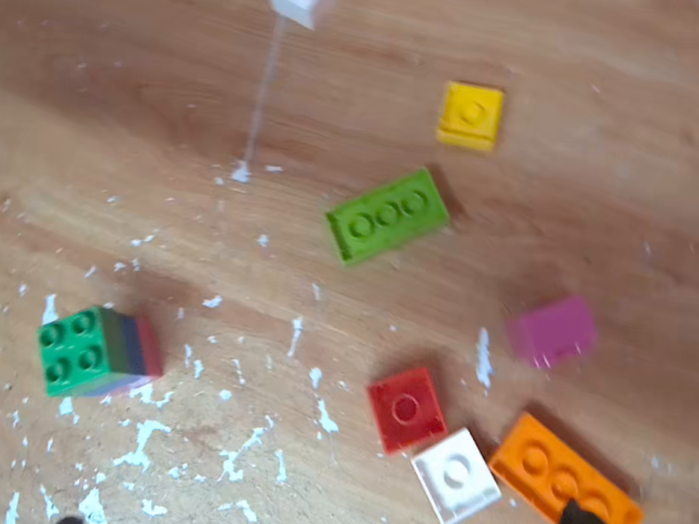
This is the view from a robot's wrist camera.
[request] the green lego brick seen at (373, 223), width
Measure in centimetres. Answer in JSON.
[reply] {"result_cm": 3.3}
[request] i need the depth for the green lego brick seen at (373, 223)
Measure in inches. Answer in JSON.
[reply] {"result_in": 11.3}
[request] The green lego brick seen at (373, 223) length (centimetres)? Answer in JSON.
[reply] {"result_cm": 6.4}
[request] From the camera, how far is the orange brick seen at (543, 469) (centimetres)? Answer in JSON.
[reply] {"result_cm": 24.3}
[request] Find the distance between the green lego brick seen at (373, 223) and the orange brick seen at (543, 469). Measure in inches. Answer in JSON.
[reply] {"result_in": 5.7}
